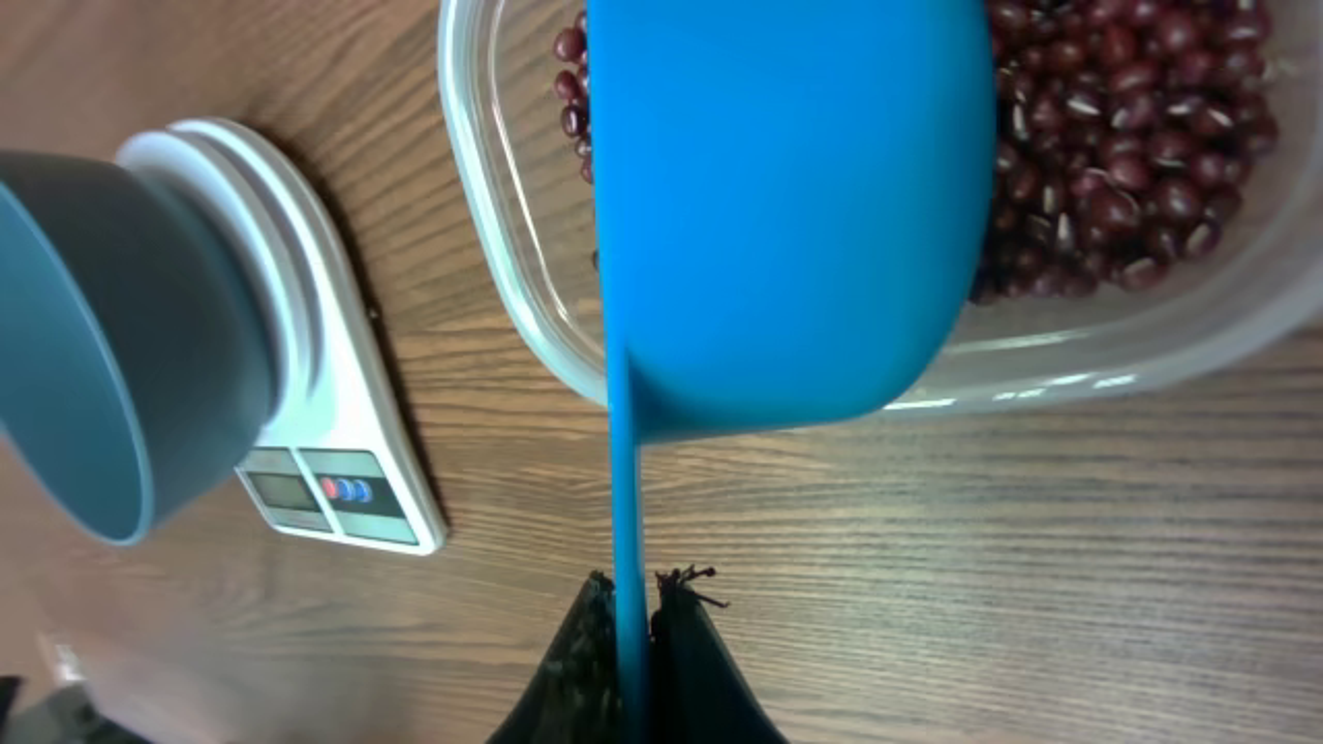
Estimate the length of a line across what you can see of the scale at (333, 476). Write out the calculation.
Actual size ≈ 21.7 cm
Opposite edges: (198, 120), (362, 547)
Size in pixels = √((362 − 198)² + (547 − 120)²) = 457 px
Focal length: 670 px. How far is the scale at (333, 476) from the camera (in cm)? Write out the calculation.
Distance = focal length × actual size / size in pixels = 670 × 21.7 / 457 = 31.8 cm
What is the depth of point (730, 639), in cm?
26.3
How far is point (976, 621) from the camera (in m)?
0.207
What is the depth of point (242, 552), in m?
0.475
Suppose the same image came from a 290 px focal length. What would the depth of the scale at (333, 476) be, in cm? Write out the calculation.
Distance = focal length × actual size / size in pixels = 290 × 21.7 / 457 = 13.8 cm
